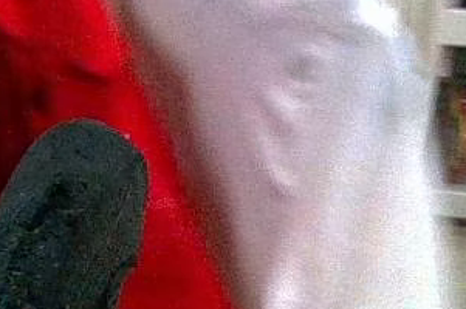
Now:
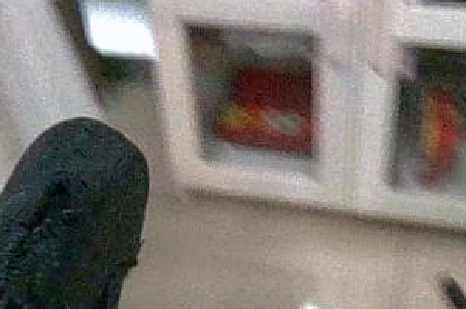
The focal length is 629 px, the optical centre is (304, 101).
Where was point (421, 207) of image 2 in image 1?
[455, 202]
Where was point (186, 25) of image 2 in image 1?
hidden
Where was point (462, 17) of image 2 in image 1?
out of view
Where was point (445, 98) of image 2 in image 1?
out of view
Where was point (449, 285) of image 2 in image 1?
out of view
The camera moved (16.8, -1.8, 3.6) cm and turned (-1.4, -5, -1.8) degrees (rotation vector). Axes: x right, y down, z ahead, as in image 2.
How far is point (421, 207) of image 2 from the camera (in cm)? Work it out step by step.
Same point in image 1: (455, 202)
Lens distortion: small
With the camera's turn undone = (455, 202) rotated by (1.4, 5, 1.8) degrees = (511, 194)
Disparity in x = 511 - 421 = 90 px
Pixels from centre = 511 - 304 = 207 px
Depth = (focal length * move right - pixels from centre * move ahead) / disparity = (629 * 16.8 - 207 * 3.6) / 90 = (10567.2 - 745.2) / 90 = 9822 / 90 = 109.1 cm
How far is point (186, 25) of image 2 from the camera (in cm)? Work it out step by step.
Same point in image 1: hidden, so can't triangulate
Depth by eye ~ 104.1 cm
